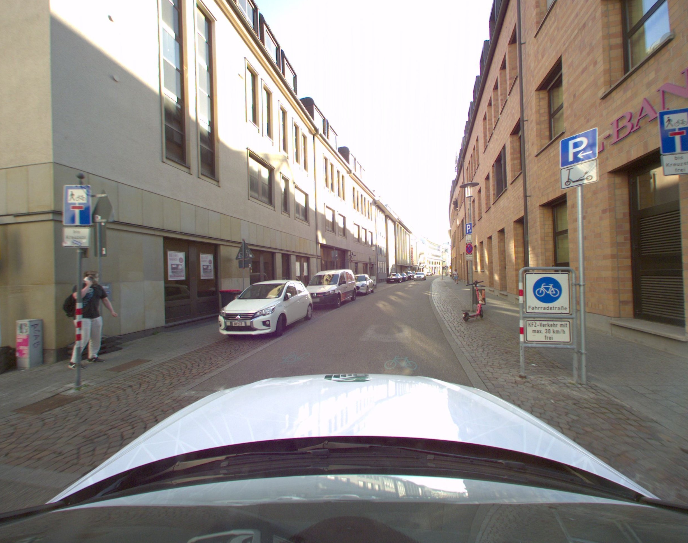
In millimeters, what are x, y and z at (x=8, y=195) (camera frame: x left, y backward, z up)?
(6949, -5584, 1561)

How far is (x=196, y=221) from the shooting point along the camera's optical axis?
902cm

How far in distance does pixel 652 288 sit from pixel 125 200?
11.9 m

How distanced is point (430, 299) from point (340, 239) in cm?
1235

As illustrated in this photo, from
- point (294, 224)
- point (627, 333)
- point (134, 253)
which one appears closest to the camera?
point (627, 333)

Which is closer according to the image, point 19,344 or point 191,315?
point 19,344

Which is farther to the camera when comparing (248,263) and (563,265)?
(248,263)

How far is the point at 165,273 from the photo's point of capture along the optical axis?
8.00 metres

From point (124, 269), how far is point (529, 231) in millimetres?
12740

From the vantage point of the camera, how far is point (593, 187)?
640cm

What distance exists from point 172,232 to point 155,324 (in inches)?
105

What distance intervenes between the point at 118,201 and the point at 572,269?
461 inches

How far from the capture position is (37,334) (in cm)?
537

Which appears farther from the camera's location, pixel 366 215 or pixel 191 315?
pixel 366 215

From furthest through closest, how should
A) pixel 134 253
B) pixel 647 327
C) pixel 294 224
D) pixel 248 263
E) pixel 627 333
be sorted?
pixel 294 224, pixel 248 263, pixel 134 253, pixel 627 333, pixel 647 327

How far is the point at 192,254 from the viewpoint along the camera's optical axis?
29.7 feet

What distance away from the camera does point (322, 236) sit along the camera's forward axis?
21.0 m

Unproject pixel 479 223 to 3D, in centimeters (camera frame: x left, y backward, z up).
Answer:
(-1020, -2065, 361)

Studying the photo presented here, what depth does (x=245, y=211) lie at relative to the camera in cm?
1167

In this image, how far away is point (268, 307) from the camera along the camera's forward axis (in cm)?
703

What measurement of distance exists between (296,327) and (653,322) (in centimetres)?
818

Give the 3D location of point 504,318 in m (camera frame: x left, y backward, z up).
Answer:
(-5.11, -8.74, -1.48)

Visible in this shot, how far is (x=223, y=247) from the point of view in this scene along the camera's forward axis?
1031 cm
